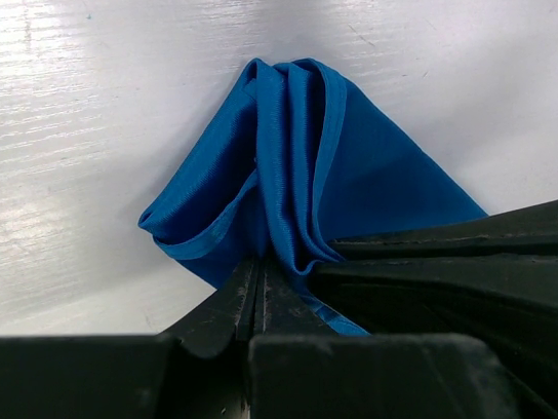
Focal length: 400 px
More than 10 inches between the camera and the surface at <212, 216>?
No.

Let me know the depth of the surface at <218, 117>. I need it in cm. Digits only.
14.1

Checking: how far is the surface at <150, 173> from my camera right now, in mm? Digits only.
148

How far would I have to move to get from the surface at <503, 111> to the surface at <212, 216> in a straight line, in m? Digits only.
0.149

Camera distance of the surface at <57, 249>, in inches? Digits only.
5.8

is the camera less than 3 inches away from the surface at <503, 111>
No.

